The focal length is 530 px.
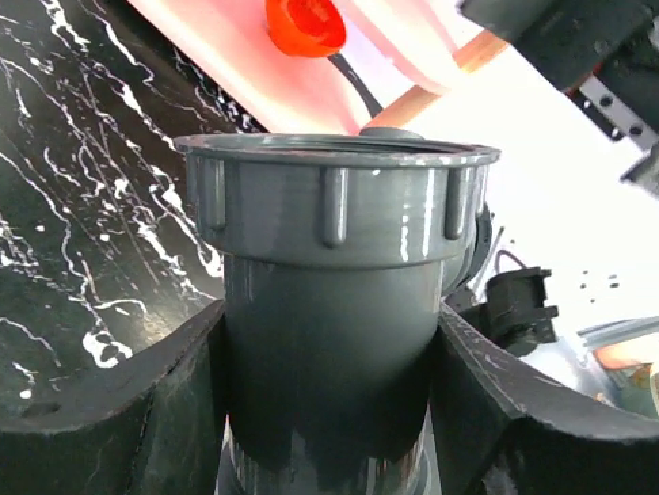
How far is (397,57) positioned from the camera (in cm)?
49.5

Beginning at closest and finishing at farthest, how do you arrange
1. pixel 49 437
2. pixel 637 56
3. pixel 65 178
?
pixel 49 437 < pixel 637 56 < pixel 65 178

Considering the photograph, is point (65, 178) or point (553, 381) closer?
point (553, 381)

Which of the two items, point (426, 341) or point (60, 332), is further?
point (60, 332)

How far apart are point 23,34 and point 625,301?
62.2 centimetres

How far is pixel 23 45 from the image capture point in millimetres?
462

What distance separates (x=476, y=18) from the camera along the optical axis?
0.214m

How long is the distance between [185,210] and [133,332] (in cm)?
13.1

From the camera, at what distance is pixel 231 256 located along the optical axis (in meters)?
0.112

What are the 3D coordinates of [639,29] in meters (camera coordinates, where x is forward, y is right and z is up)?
(0.239, 0.143, 0.101)

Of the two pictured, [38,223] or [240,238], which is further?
[38,223]

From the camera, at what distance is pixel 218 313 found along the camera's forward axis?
13.1cm

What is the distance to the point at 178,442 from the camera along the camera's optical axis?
0.310 feet

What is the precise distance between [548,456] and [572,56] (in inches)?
9.45

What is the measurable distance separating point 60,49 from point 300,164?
1.608ft

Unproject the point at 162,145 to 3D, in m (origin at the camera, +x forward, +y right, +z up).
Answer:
(0.515, -0.163, 0.099)

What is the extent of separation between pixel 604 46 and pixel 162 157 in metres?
0.393

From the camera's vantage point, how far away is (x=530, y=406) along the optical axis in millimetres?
77

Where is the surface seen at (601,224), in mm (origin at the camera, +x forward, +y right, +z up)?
(849, 441, 38)

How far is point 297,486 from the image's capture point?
0.378 ft

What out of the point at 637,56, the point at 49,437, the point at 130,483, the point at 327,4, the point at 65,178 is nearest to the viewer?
the point at 49,437

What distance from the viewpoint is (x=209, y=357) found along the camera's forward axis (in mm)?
115

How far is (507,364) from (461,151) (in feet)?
0.156
